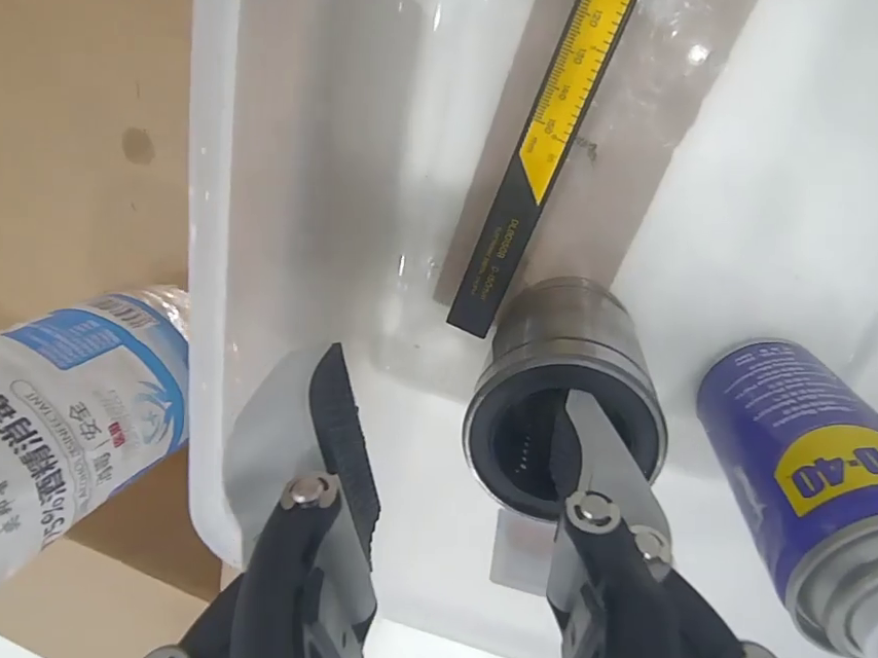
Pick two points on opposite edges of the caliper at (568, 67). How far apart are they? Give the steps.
Real size ≈ 1.5 cm
Edge pixels: (552, 60), (599, 81)
Size in pixels = √((599 − 552)² + (81 − 60)²) = 51 px
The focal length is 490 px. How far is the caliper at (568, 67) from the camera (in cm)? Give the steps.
Distance = focal length × real size / size in pixels = 490 × 1.5 / 51 = 14.4 cm
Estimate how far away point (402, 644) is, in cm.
27.6
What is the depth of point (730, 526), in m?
0.203
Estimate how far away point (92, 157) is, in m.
0.188
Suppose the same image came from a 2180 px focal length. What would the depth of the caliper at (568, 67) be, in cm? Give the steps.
Distance = focal length × real size / size in pixels = 2180 × 1.5 / 51 = 64.1 cm
